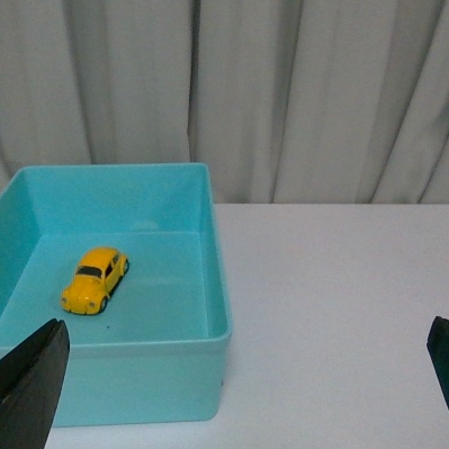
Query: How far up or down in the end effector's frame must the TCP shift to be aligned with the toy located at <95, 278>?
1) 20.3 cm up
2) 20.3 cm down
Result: 2
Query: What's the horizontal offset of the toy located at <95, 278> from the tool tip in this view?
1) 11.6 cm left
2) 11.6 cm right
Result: 1
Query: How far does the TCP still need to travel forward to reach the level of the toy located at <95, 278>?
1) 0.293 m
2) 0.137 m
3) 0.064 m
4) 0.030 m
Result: 1
